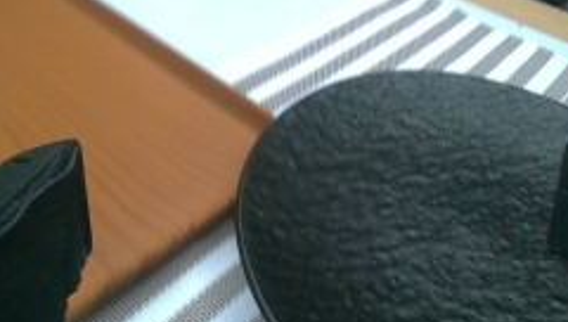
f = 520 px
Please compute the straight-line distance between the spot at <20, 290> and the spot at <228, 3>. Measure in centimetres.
33.6
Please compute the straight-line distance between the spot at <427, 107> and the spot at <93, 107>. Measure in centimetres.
18.0
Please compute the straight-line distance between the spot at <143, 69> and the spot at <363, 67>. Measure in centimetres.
13.7
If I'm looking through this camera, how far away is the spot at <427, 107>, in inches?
10.9
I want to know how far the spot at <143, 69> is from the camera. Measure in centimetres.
30.3
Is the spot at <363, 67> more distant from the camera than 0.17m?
yep
